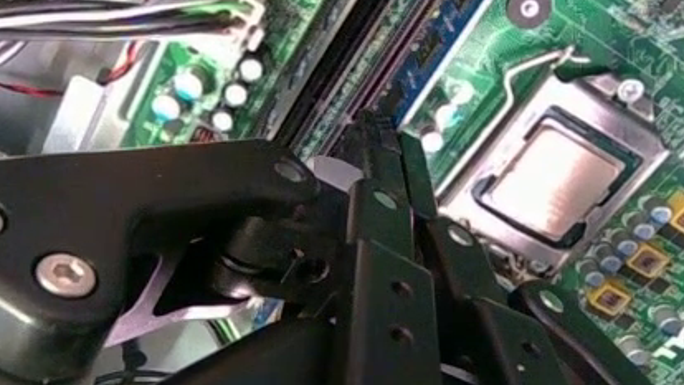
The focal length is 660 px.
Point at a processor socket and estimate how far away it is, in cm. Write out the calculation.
Pixel: (552, 171)
Opposite edges: (490, 241), (613, 102)
Apparent size = √((613 − 490)² + (241 − 102)²) = 186 px
True size ≈ 5.6 cm
Depth = focal length × true size ÷ apparent size = 660 × 5.6 ÷ 186 = 19.9 cm
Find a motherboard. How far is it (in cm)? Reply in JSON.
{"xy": [610, 33], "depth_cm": 17.9}
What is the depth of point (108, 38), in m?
0.138
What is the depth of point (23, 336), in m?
0.069
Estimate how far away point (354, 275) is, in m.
0.096
